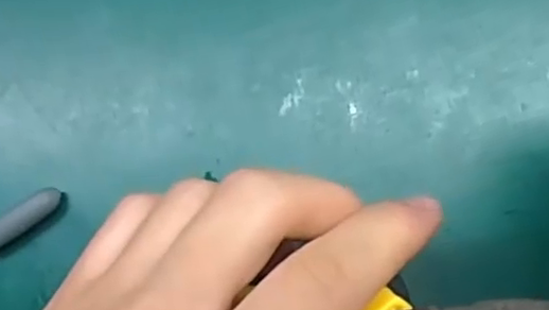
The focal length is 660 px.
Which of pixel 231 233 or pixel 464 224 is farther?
pixel 464 224

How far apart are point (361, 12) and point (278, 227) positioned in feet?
0.339

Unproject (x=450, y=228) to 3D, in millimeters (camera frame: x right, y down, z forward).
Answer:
(56, 24, 222)

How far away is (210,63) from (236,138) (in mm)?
27

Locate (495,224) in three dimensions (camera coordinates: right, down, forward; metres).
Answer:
(0.070, 0.023, 0.223)

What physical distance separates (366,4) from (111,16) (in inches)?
3.37

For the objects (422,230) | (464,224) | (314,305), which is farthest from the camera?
(464,224)

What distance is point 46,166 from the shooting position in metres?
0.222

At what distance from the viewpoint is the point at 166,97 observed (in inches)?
8.87

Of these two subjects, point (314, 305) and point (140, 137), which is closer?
point (314, 305)

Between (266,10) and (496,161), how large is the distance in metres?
0.090

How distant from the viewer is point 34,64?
0.749 feet

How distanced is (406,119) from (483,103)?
0.98 inches

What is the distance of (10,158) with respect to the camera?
0.223 meters

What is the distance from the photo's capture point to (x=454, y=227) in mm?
222

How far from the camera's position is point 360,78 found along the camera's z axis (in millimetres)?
228

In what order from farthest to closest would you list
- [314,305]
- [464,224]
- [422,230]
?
[464,224], [422,230], [314,305]

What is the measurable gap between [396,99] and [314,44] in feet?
0.108

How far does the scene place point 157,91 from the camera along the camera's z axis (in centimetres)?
22.6

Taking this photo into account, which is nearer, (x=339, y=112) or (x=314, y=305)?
(x=314, y=305)

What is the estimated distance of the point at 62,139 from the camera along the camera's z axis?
22.4 cm

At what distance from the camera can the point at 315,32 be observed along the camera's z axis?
0.230 m

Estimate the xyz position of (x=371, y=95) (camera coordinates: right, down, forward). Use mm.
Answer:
(31, -19, 228)
